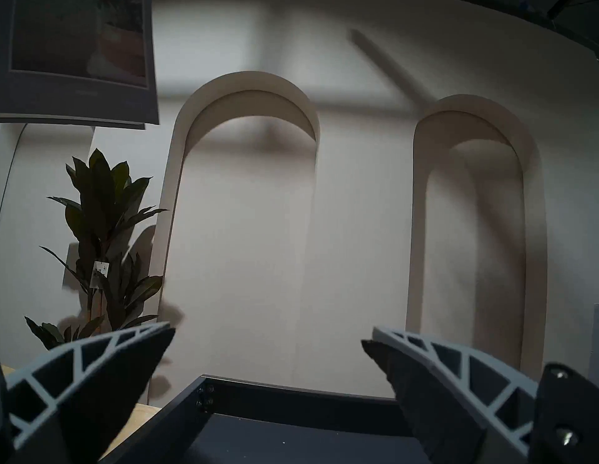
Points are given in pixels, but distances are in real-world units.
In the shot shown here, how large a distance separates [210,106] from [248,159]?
43.9cm

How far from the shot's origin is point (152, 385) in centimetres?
152.7

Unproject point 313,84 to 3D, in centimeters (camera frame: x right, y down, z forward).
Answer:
(8.6, -81.1, 165.9)

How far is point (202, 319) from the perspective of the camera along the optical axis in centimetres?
160.3

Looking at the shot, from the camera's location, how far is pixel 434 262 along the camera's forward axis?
66.92 inches

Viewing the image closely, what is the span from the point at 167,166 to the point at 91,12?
4.666 feet

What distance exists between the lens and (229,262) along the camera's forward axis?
5.452 feet

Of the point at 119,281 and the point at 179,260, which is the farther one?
the point at 179,260

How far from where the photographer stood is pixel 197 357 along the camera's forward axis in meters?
1.57

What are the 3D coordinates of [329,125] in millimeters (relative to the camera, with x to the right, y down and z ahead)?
(166, -567, 1617)

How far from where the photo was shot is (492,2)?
1843mm

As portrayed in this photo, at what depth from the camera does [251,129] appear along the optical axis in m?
1.81

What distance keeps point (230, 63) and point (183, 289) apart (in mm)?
1318

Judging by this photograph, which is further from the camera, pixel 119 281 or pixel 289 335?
pixel 289 335

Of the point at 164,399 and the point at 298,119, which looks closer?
the point at 164,399

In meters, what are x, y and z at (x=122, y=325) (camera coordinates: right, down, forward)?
(-0.841, 0.446, 1.322)

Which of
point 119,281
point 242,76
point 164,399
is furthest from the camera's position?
point 242,76

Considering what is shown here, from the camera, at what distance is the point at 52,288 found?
1.57 meters

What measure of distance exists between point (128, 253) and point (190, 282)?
1.206 ft

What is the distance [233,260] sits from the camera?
1.66 meters

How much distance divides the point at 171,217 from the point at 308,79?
3.585 feet

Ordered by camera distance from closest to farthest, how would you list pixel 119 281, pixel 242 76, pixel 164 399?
pixel 119 281 → pixel 164 399 → pixel 242 76

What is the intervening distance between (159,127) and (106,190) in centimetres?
53.5
